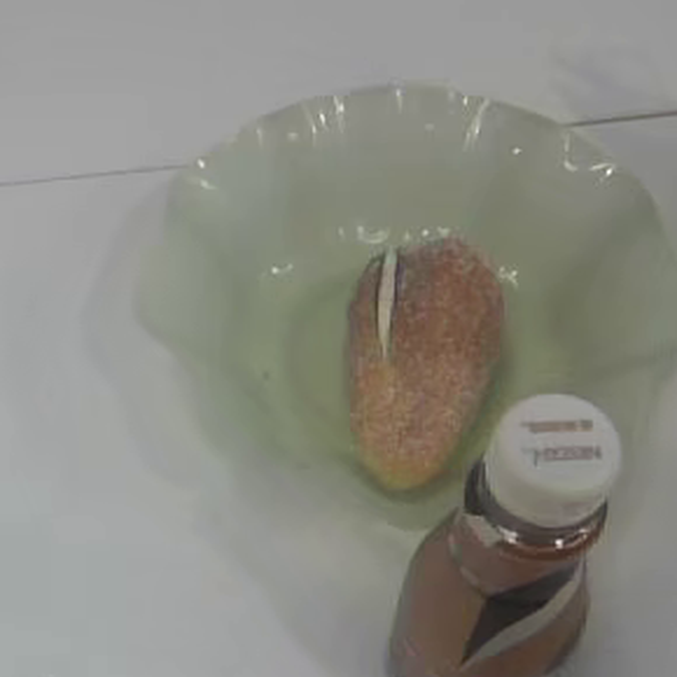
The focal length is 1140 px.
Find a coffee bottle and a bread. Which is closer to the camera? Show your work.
Coffee bottle: pixel (493, 601), depth ≈ 32.7 cm
Bread: pixel (421, 325), depth ≈ 43.7 cm
Comparison: 32.7 < 43.7
Closer: coffee bottle
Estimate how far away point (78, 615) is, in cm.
44.8
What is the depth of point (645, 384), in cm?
44.9
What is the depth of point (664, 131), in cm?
56.9
